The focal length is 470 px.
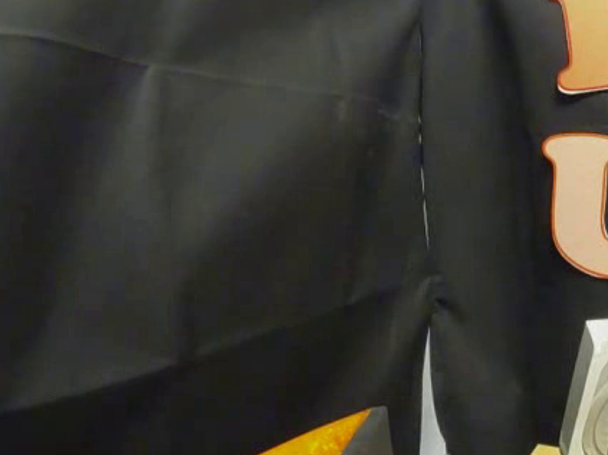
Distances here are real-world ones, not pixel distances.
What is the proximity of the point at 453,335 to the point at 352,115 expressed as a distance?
1.891 feet

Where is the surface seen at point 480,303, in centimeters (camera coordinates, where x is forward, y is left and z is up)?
(89.4, -36.2, -18.5)

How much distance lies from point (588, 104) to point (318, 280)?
1.965 feet

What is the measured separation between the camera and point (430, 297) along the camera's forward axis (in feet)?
3.212

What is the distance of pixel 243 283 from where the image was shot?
624 mm

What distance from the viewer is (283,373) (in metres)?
0.672

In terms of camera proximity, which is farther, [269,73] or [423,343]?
[423,343]

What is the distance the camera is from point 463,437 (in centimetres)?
96.2

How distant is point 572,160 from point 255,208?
0.551 meters

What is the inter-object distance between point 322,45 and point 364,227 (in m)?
0.376

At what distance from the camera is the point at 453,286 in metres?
0.937

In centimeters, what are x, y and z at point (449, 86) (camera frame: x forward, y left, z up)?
(91.2, -29.5, 34.9)

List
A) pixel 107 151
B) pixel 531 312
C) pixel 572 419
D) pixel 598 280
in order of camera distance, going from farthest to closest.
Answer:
pixel 531 312, pixel 598 280, pixel 107 151, pixel 572 419

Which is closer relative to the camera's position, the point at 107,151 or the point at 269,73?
the point at 107,151

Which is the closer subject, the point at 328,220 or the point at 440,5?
the point at 328,220

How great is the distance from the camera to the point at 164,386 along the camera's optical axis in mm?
526

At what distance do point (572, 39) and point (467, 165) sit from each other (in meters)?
0.369

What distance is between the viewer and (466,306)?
3.023 feet

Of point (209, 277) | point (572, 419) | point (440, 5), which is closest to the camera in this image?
point (572, 419)

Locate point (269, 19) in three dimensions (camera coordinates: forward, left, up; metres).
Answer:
(0.657, 0.082, 0.359)

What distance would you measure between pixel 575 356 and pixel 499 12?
845 mm

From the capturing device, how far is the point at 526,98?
78.2 centimetres

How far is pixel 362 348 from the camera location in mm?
821
